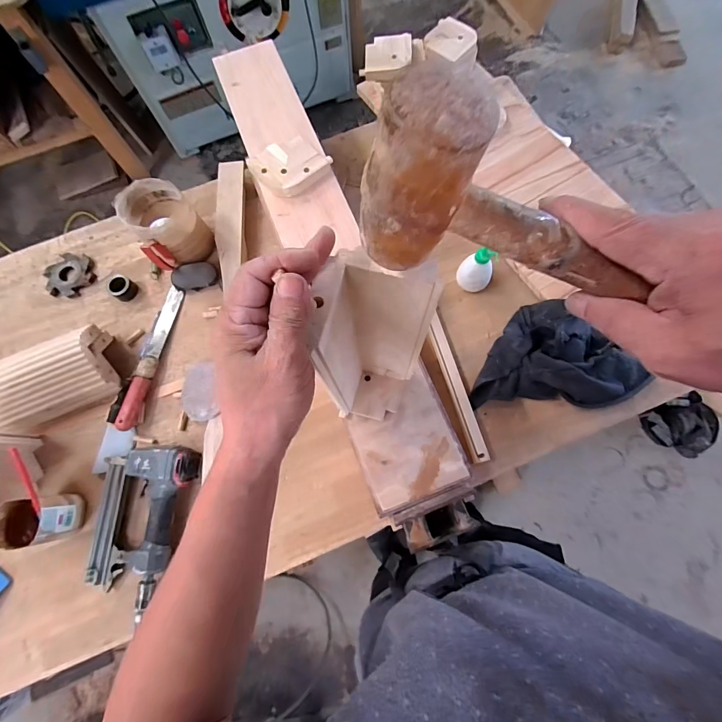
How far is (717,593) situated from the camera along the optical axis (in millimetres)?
1276

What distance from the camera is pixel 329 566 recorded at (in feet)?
4.27

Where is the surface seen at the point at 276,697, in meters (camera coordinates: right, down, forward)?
(-0.277, 1.106, 1.204)

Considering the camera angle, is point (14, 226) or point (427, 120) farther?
point (14, 226)

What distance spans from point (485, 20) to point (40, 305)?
2177 mm

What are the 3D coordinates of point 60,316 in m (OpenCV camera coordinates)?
(-0.616, -0.092, 0.753)

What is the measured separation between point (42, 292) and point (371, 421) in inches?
29.60

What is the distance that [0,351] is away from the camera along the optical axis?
0.73 metres

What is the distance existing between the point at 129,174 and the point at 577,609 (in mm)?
2100

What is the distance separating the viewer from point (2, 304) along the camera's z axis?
2.524 feet

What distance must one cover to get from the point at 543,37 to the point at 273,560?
2.27m

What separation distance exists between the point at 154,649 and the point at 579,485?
1.48m

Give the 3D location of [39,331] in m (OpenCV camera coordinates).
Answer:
(-0.651, -0.059, 0.743)

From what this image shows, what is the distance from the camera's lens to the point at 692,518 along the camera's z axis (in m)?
1.37

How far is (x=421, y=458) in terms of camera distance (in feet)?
1.93

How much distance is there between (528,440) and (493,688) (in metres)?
0.51

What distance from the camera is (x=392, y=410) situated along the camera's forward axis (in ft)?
1.97

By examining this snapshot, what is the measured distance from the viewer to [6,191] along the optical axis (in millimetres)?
1766

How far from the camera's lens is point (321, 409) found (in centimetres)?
65.4

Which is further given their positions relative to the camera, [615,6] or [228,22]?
[615,6]

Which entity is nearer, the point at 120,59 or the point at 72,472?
the point at 72,472

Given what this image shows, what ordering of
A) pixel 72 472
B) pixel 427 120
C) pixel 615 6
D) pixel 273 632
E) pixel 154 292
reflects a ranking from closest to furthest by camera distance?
pixel 427 120 < pixel 72 472 < pixel 154 292 < pixel 273 632 < pixel 615 6

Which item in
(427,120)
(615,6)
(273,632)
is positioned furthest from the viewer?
(615,6)
